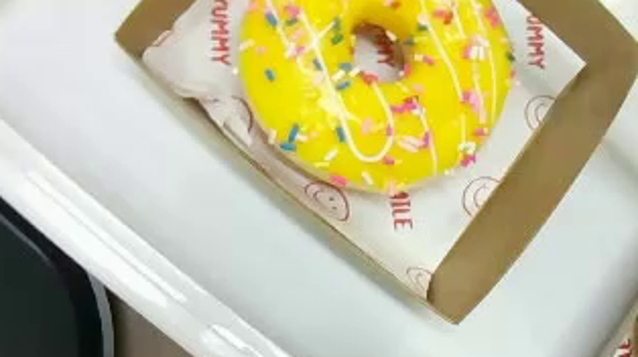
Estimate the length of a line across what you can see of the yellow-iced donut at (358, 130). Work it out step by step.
Physical span ≈ 8.7 cm
Opposite edges: (250, 105), (492, 8)
Span in the image = √((492 - 250)² + (105 - 8)²) = 261 px
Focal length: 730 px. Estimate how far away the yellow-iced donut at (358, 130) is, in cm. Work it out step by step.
Distance = focal length · physical span / span in the image = 730 · 8.7 / 261 = 24.3 cm
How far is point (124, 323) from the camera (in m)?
0.236
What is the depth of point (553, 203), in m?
0.245
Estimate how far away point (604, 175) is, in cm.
28.4
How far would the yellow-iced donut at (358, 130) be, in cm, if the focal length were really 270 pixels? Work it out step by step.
Distance = focal length · physical span / span in the image = 270 · 8.7 / 261 = 9.0 cm
